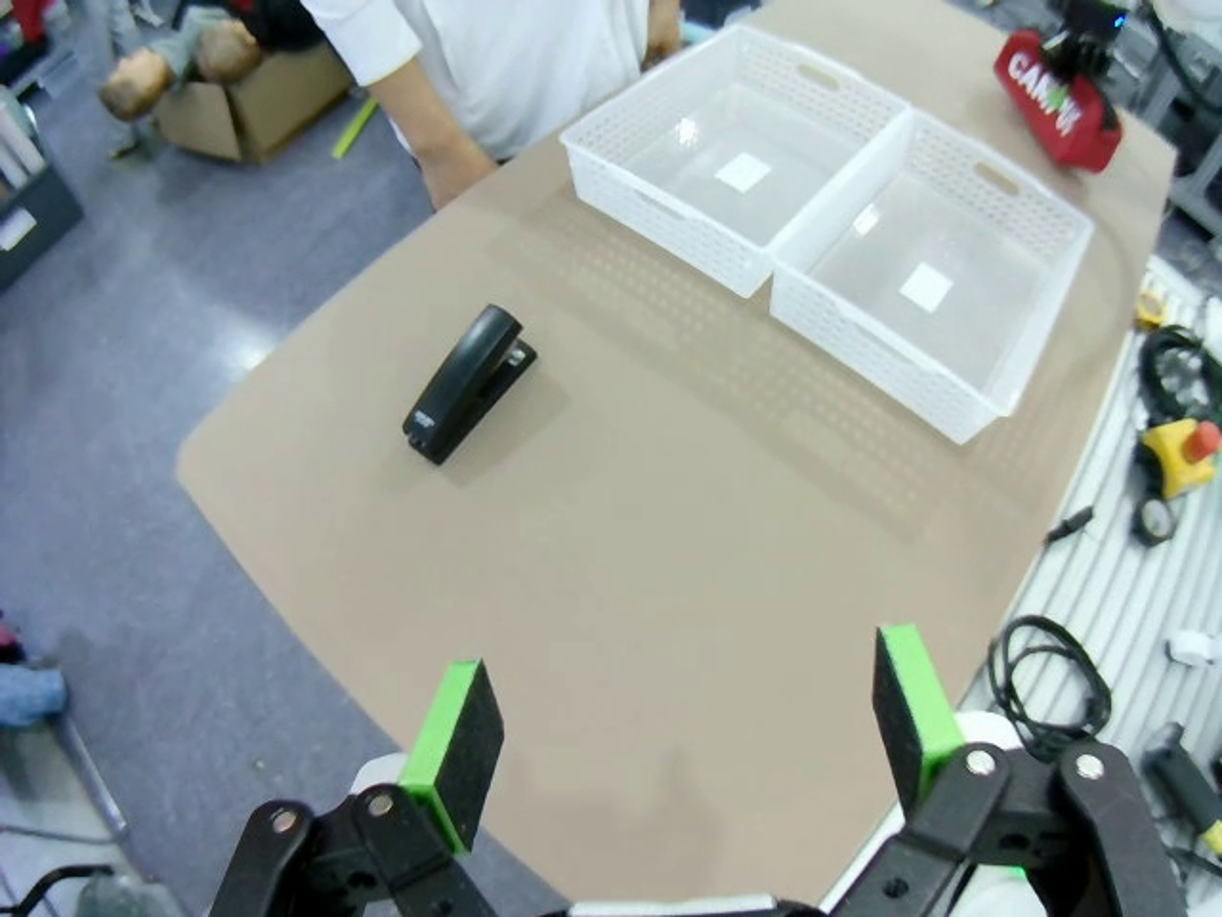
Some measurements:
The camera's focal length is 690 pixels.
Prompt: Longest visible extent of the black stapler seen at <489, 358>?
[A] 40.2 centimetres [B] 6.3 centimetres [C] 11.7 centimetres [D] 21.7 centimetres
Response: [C] 11.7 centimetres

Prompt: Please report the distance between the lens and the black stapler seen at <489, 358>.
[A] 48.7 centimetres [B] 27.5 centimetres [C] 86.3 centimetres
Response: [A] 48.7 centimetres

